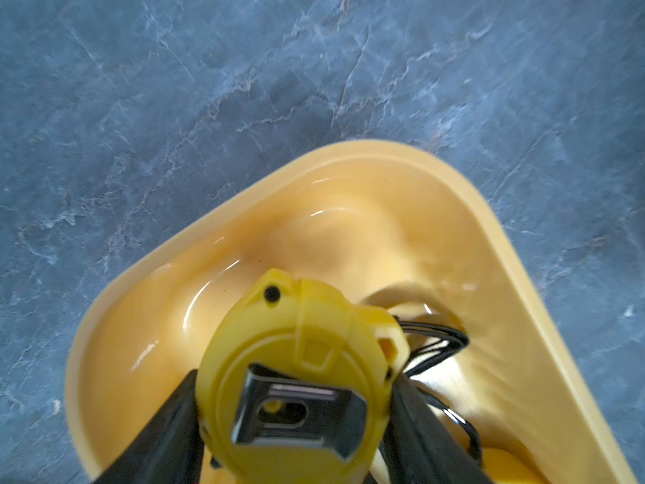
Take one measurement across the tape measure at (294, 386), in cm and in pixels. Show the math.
Real span ≈ 5.6 cm
Edge pixels: (203, 358), (389, 416)
Span in the image = √((389 − 203)² + (416 − 358)²) = 195 px
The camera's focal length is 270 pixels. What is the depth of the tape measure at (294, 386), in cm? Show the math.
Distance from the camera = focal length × real span / span in the image = 270 × 5.6 / 195 = 7.8 cm
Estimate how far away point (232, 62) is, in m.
0.150
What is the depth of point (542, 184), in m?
0.151
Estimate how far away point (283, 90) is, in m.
0.151
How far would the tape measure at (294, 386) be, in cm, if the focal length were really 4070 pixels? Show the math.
Distance from the camera = focal length × real span / span in the image = 4070 × 5.6 / 195 = 116.9 cm
